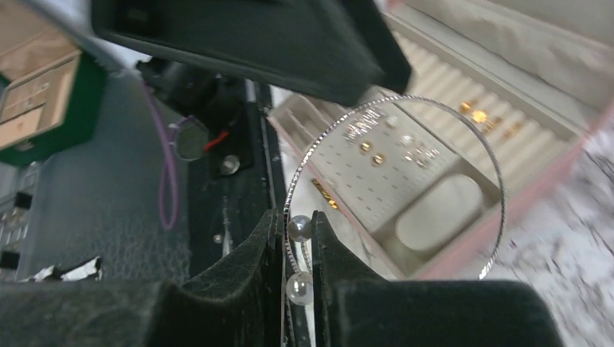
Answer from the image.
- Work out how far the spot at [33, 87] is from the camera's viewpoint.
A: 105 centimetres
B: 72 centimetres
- B
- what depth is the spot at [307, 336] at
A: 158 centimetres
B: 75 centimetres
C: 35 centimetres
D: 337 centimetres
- C
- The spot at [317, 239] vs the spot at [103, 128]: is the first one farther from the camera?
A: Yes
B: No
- B
